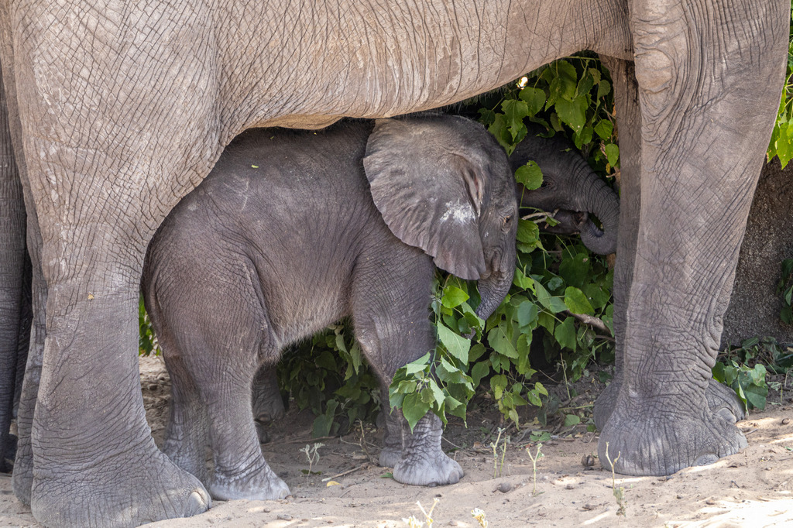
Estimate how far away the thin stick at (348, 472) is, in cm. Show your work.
Opposite edges: (322, 481), (369, 464)
Real span ~ 23.3 cm
Span in the image = sqrt((369 - 322)**2 + (481 - 464)**2) = 50 px
Focal length ~ 1820 px
Depth = focal length * real span / span in the image = 1820 * 23.3 / 50 = 848.1 cm
